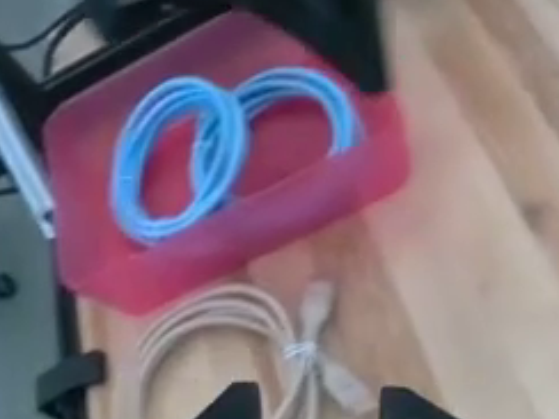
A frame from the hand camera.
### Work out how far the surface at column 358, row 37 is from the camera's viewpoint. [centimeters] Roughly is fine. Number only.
32

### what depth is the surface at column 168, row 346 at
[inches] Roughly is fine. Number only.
21

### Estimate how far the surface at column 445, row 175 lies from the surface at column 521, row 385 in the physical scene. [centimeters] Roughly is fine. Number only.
16

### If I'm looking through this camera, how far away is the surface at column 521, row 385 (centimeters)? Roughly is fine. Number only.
41

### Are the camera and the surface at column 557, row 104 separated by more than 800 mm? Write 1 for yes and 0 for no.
0

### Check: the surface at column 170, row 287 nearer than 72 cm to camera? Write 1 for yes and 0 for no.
1

